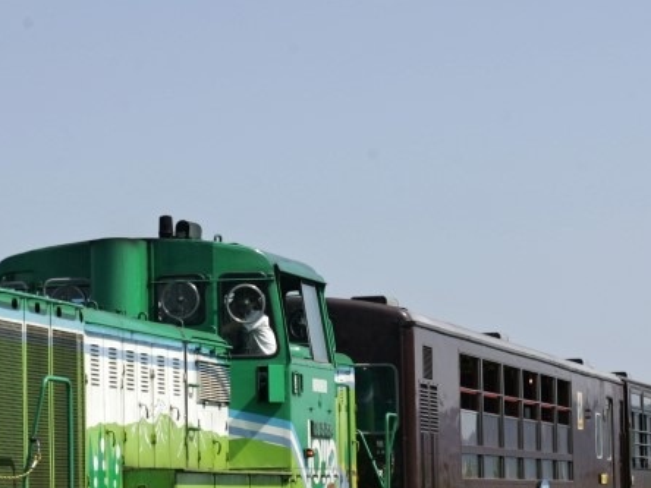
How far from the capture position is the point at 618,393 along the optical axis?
33293 millimetres

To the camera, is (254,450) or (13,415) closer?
(13,415)

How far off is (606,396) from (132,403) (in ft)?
59.1

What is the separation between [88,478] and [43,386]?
3.58 feet

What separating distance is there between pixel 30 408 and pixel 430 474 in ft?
29.3

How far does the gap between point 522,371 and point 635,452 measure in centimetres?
791

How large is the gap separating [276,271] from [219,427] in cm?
159

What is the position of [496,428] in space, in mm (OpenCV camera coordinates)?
(2354, 2558, 24958)

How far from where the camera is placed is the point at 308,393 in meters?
18.0

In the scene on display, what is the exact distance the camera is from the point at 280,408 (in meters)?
17.4

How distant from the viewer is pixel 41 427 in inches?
544

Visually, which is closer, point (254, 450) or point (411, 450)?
point (254, 450)

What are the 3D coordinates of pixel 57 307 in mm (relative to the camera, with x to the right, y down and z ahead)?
(-2138, 503, 14267)

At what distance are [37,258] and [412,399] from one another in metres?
6.28

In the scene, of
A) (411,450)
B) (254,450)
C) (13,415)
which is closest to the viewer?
(13,415)

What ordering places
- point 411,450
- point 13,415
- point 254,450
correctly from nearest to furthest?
point 13,415
point 254,450
point 411,450

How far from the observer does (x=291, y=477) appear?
17.5m

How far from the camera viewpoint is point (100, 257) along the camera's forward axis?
16.4 meters

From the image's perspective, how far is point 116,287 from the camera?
16.4m

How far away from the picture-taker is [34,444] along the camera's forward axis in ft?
45.0

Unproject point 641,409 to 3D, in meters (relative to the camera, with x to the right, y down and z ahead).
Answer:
(6.10, 3.22, 35.14)

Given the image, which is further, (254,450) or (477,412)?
(477,412)

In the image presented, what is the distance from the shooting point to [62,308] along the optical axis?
14346mm
